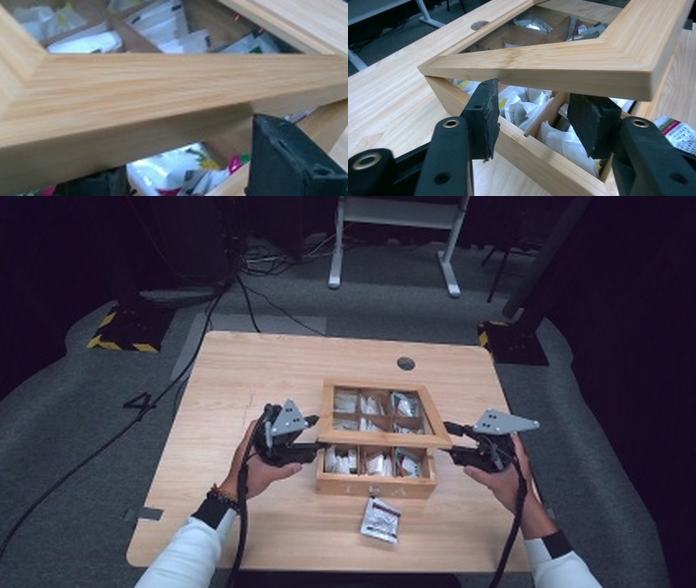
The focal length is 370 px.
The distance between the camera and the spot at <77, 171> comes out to 7.2 centimeters.
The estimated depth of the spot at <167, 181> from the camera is 17.5 centimeters.
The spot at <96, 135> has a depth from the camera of 7.0 centimeters.
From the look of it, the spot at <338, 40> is 39.6 centimeters from the camera.
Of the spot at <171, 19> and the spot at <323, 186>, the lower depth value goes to the spot at <323, 186>.
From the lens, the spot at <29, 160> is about 6.2 centimeters away.
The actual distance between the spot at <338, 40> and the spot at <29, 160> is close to 39.3 centimeters.
